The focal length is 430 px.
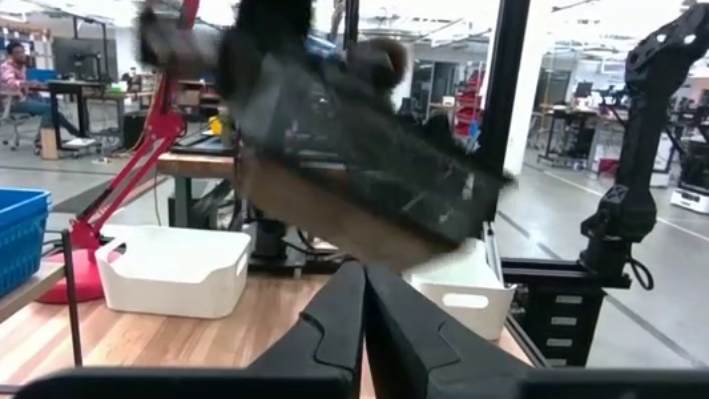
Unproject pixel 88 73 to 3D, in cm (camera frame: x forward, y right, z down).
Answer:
(435.3, -278.3, -131.6)

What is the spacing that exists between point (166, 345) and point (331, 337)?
0.53 m

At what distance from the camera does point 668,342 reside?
222.1cm

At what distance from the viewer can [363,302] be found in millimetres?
82

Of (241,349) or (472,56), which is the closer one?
(241,349)

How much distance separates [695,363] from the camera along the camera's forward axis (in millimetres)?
2070

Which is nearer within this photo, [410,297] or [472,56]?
[410,297]

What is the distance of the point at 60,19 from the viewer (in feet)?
13.82

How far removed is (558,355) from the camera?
0.79 m

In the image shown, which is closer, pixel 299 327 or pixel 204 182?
pixel 299 327

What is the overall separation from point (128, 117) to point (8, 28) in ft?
4.52

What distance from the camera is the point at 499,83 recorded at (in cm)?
69.5

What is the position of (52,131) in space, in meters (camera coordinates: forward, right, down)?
(4.442, -3.251, -0.739)

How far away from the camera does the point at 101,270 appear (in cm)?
56.3

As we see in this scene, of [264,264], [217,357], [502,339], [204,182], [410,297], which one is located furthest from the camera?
[204,182]

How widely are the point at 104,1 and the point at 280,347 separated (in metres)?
5.19

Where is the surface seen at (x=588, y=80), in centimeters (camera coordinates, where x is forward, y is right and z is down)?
(490.6, 257.7, -131.2)

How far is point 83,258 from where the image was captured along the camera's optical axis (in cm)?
65.2

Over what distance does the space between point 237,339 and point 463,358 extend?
0.53 metres

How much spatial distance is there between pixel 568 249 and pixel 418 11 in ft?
9.12

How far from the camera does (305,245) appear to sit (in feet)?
2.53

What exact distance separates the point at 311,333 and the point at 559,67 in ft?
18.19

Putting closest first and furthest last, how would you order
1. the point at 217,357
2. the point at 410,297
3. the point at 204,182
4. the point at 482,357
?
the point at 482,357
the point at 410,297
the point at 217,357
the point at 204,182
